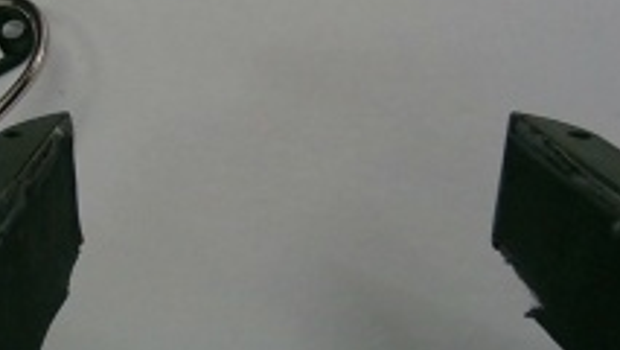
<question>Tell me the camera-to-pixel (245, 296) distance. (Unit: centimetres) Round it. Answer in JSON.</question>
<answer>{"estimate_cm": 14}</answer>
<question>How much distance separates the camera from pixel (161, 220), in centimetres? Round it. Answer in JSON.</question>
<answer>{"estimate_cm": 15}</answer>
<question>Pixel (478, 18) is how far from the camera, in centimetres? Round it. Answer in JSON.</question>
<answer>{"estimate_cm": 18}</answer>
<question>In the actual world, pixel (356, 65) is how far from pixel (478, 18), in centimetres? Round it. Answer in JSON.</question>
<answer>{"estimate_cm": 4}</answer>
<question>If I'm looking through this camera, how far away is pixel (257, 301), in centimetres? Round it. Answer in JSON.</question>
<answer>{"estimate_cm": 14}</answer>
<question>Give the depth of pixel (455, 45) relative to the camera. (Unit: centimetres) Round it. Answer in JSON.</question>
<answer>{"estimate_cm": 18}</answer>
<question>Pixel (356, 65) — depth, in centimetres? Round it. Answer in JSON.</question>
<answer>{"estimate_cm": 18}</answer>
